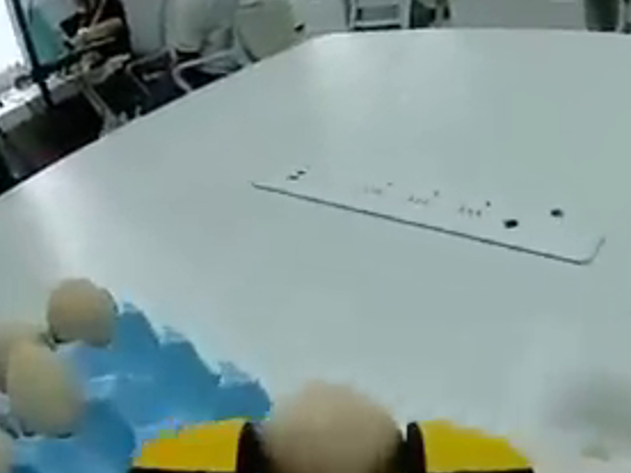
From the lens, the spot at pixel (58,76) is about 183.0 cm away.
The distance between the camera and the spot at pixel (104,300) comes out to 25.6 cm.
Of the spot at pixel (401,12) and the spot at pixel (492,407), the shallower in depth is the spot at pixel (492,407).
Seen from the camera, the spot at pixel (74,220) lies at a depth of 47.4 cm.
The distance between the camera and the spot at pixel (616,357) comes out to 18.4 cm.
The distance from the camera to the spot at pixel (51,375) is 19.4 cm.
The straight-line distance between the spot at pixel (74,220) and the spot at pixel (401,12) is 258.4 cm.
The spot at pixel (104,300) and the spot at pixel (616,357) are 26.6 cm apart.
